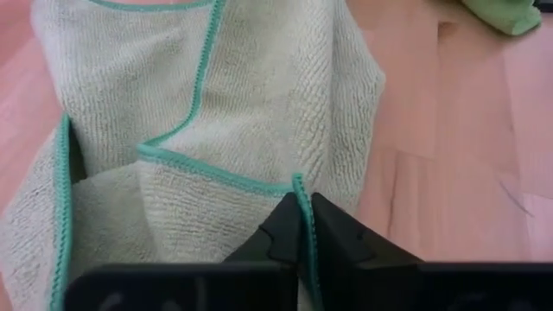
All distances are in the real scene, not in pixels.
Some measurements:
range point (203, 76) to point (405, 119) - 0.125 metres
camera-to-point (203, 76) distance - 0.162 metres
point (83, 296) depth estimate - 0.036 metres
